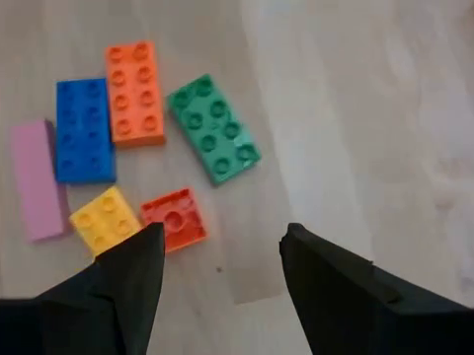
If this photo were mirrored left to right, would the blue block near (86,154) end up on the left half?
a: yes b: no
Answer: b
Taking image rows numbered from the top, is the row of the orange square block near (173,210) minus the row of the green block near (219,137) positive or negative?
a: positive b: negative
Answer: a
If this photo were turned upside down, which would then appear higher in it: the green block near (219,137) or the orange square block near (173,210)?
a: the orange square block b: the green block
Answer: a
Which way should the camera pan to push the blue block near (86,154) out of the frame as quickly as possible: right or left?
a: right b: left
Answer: a
